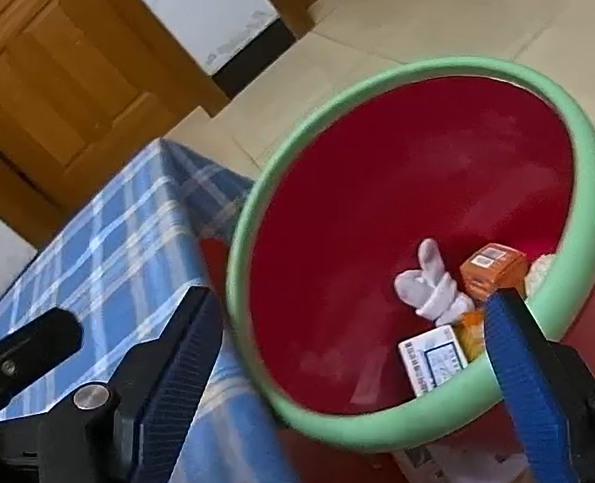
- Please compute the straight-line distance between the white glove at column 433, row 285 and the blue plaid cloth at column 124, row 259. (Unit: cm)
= 26.7
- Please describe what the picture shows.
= A gripper is positioned over a round red container with a green rim that holds small boxes and a white knotted item, beside a surface covered with blue plaid cloth.
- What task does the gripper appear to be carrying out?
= It appears to be putting items into a round container or taking them out of it.
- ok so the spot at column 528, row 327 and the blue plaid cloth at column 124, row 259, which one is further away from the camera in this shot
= blue plaid cloth at column 124, row 259
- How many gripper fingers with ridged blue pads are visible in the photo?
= Two
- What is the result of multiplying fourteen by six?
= Eighty-four
